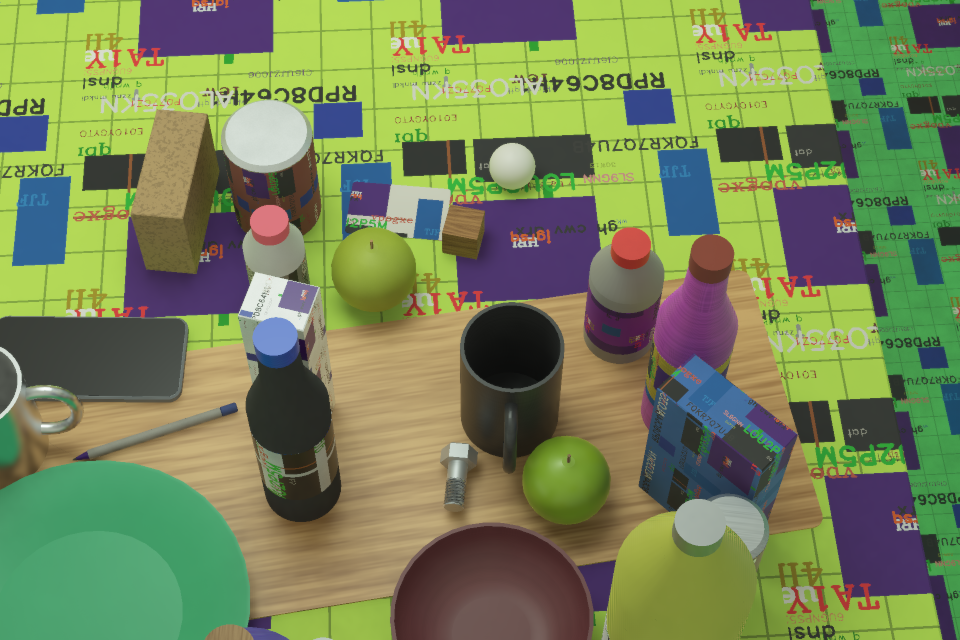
| lens-to-bottle at pixel (x=681, y=579) distance | 1.03 meters |
| pixel (x=709, y=177) depth | 1.52 meters |
| camera range to pixel (x=561, y=488) | 1.30 meters |
| the cube at pixel (x=463, y=231) distance from pixel (x=703, y=598) | 0.50 meters |
